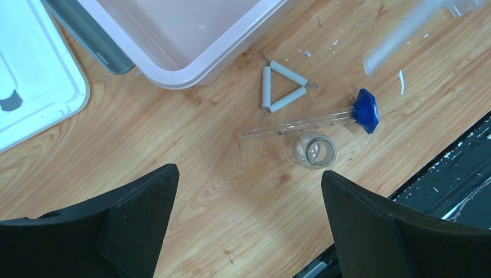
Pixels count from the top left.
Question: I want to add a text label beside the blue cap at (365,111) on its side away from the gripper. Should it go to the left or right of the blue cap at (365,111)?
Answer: Right

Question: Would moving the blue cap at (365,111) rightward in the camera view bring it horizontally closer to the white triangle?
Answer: No

